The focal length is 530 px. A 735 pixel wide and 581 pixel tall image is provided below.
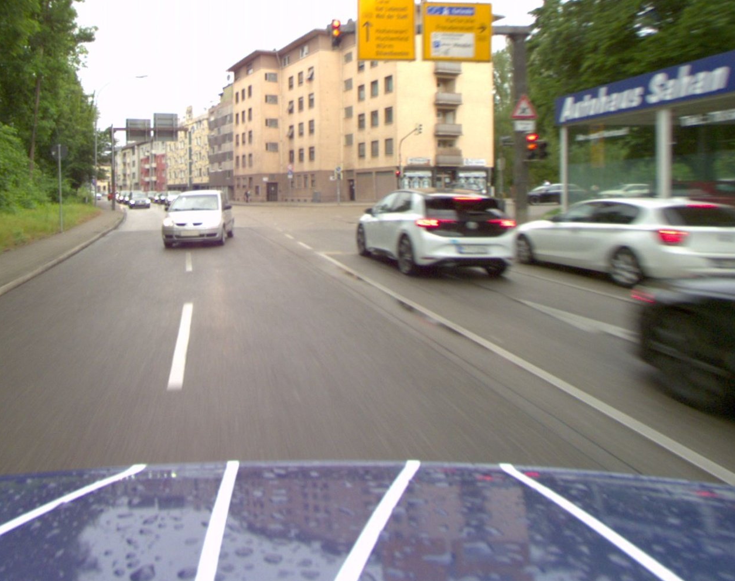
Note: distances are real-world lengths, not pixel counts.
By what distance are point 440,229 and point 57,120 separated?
3768 centimetres

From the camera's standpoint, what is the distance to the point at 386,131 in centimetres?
4948

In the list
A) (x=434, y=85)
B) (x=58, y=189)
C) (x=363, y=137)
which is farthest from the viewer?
(x=363, y=137)

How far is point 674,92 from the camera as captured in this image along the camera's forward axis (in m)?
15.1

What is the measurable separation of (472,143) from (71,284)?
158 feet

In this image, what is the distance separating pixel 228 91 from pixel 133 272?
6891 cm

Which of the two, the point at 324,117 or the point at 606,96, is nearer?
the point at 606,96

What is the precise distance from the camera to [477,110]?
172ft

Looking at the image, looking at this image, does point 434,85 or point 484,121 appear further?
point 484,121

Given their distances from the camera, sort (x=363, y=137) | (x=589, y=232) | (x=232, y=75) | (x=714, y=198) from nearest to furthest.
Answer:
(x=589, y=232) < (x=714, y=198) < (x=363, y=137) < (x=232, y=75)

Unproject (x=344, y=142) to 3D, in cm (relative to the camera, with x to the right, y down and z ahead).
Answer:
(-247, -1547, 5548)

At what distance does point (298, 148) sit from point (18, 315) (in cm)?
5464

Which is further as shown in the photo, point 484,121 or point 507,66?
point 507,66

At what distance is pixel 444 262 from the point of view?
9.23 m

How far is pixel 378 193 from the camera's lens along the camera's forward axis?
52.0 m

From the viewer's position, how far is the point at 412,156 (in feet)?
161

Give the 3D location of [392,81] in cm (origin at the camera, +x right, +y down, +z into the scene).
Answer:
(215, -1902, 4845)

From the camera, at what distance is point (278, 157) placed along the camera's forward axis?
61757 millimetres

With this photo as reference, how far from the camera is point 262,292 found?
8628mm

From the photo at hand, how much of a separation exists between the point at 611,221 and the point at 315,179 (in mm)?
48968

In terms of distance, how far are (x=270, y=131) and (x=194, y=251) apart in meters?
50.7

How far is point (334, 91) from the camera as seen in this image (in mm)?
53955

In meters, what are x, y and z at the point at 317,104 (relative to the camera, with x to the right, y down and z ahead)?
(-5.22, -19.33, 54.29)
